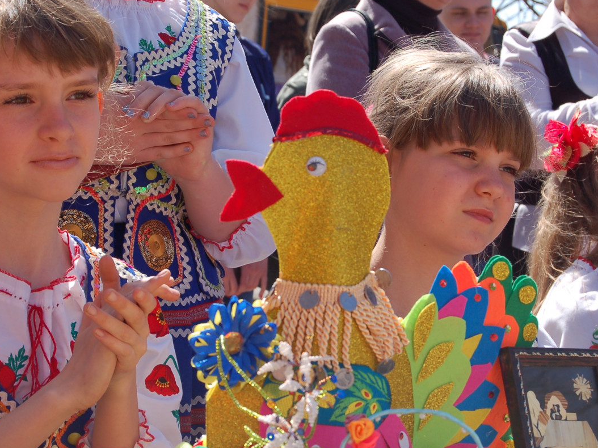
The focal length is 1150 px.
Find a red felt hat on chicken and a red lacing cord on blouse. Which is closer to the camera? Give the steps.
Red felt hat on chicken: pixel (327, 119), depth ≈ 95.5 cm
Red lacing cord on blouse: pixel (38, 350), depth ≈ 117.0 cm
Comparison: 95.5 < 117.0
Answer: red felt hat on chicken
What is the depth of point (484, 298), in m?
1.00
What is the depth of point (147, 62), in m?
1.35
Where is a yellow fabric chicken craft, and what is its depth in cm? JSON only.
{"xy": [353, 305], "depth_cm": 94.8}
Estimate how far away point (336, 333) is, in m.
0.94
